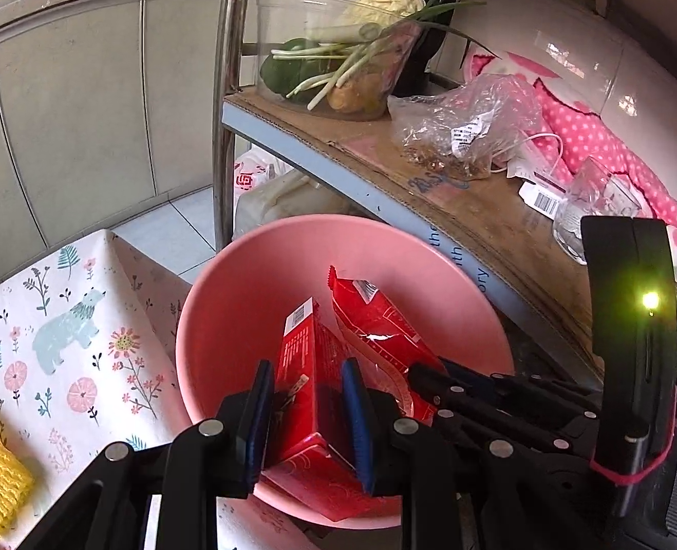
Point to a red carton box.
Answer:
[307, 352]

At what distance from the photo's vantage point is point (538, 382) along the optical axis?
148 mm

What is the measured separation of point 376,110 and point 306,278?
24.6 centimetres

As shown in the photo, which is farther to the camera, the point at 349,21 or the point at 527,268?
the point at 349,21

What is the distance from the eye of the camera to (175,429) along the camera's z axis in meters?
0.13

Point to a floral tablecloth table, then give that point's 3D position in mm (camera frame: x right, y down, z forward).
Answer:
[55, 331], at (-180, 34, 141)

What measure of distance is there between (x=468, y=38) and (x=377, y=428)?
52.4cm

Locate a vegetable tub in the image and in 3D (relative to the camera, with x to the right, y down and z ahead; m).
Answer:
(343, 54), at (0.012, -0.252, 0.299)

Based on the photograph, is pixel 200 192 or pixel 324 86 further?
pixel 200 192

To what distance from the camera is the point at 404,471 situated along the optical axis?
0.06 m

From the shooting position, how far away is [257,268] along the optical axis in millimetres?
236

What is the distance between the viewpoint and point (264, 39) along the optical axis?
0.30m

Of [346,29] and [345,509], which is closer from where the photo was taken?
[345,509]

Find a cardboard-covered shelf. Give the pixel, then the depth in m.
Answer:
[466,187], 0.295 m

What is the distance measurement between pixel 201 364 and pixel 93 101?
79.7 cm

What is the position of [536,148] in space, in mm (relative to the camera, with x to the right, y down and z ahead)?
(266, -170, 339)

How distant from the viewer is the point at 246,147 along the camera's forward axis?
1.04 metres

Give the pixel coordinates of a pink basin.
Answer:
(261, 269)

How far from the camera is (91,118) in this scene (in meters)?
0.55

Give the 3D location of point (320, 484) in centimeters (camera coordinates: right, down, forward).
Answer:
(-0.4, 6.3, 8.1)

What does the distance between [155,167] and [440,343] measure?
92.4 centimetres

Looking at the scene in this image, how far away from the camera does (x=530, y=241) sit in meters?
0.26
